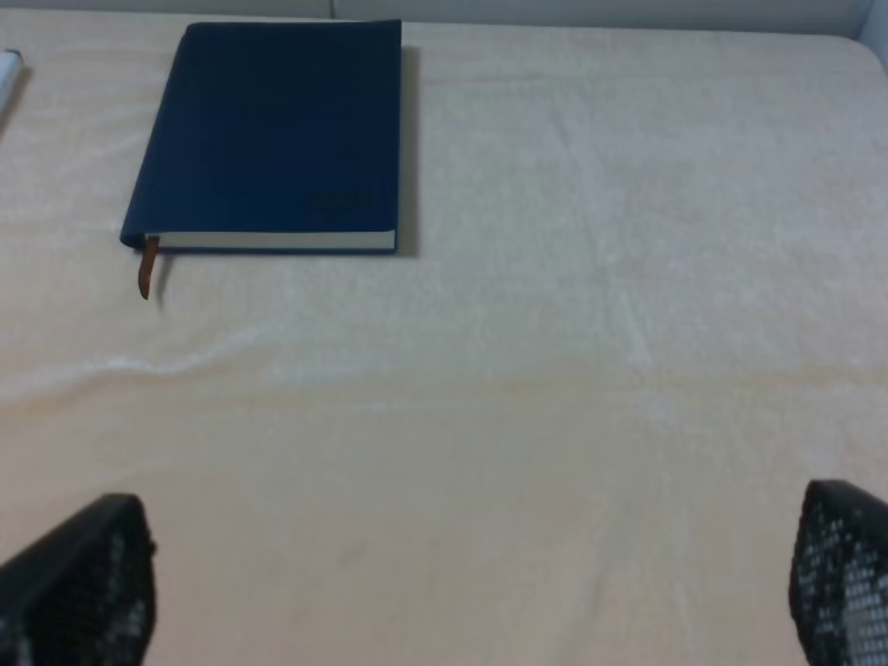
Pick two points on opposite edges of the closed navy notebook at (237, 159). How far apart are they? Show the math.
True size ≈ 15.6 cm
Edges: (143, 161), (400, 157)
Apparent size = √((400 − 143)² + (161 − 157)²) = 257 px
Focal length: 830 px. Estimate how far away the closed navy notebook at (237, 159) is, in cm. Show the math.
Distance = focal length × true size ÷ apparent size = 830 × 15.6 ÷ 257 = 50.4 cm
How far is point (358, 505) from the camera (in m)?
0.394
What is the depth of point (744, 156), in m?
0.558
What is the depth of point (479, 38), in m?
0.635
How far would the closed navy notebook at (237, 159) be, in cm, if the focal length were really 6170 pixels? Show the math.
Distance = focal length × true size ÷ apparent size = 6170 × 15.6 ÷ 257 = 374.5 cm
